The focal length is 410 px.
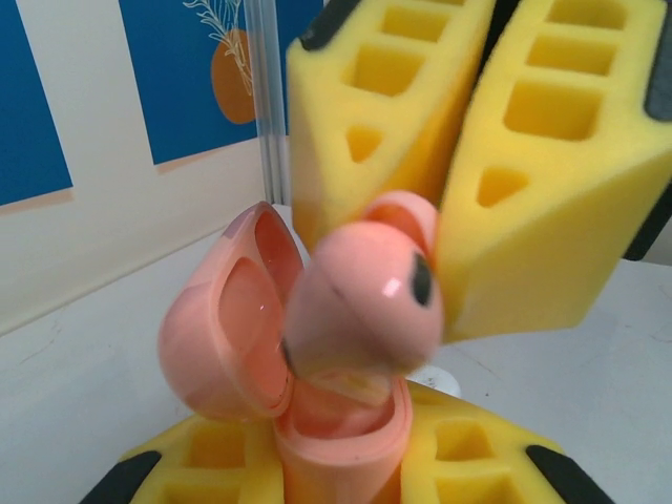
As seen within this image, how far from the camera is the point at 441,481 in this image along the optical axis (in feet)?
0.20

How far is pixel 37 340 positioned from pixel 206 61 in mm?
481

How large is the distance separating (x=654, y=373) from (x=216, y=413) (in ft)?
1.43

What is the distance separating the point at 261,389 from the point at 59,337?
0.48m

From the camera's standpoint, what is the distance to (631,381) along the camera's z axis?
0.35 m

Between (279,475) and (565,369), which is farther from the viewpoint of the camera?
(565,369)

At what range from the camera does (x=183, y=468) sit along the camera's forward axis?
6.5 cm

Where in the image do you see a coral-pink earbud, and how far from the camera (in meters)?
(363, 309), 0.040 meters

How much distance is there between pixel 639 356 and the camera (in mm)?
384

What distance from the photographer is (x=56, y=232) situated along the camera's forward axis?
1.674 ft

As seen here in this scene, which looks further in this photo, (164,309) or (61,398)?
(164,309)

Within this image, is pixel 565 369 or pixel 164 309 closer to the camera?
pixel 565 369

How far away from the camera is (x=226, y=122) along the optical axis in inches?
28.88

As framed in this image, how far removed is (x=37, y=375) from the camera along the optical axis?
0.39 m

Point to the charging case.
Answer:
(227,332)

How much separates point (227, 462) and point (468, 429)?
0.04 metres

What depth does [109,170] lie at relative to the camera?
55.8cm

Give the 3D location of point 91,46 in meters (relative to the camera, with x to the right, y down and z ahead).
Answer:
(-0.307, -0.256, 0.512)

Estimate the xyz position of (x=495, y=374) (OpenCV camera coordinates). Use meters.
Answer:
(0.143, 0.111, 0.370)
